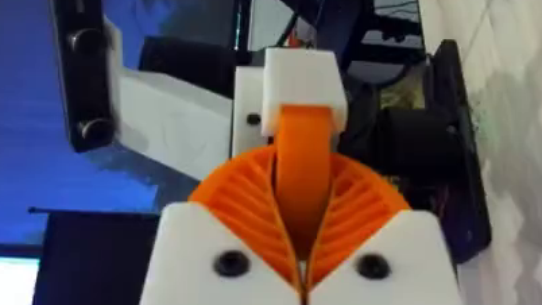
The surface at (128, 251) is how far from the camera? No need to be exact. 189 cm
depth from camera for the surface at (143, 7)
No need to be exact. 264 cm
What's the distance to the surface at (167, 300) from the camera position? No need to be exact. 11 cm
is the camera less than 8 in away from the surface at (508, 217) no
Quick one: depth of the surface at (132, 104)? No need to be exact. 32 cm
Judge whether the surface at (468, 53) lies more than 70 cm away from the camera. no
